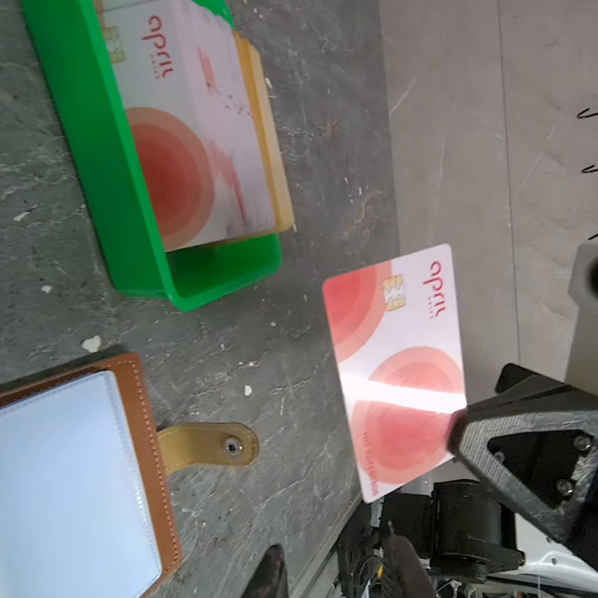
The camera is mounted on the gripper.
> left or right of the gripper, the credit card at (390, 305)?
right
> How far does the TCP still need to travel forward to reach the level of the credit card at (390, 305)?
around 7.5 cm
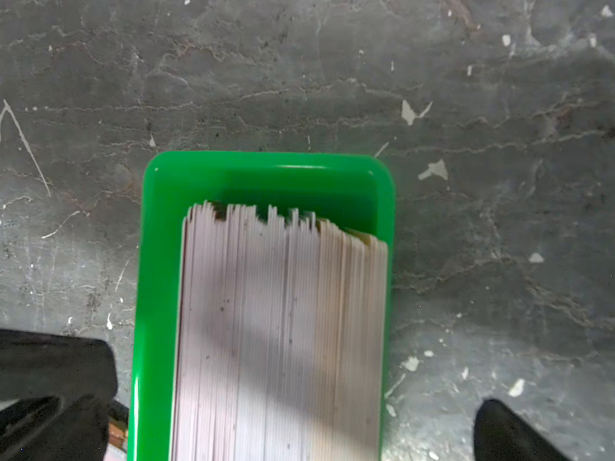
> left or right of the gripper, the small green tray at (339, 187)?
right
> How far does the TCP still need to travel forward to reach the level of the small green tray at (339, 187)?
around 5.1 cm
